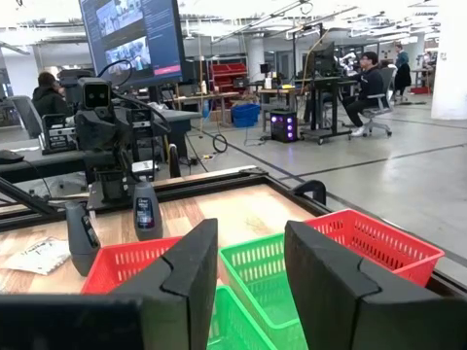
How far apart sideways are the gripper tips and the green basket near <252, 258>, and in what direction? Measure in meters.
Right by 0.030 m.
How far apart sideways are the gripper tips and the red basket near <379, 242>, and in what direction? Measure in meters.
Right by 0.208 m.
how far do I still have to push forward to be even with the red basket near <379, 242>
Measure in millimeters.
About 282 mm.
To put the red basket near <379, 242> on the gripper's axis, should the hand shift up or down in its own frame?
Down.
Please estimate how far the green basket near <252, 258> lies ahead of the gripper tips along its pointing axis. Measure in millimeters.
About 260 mm.
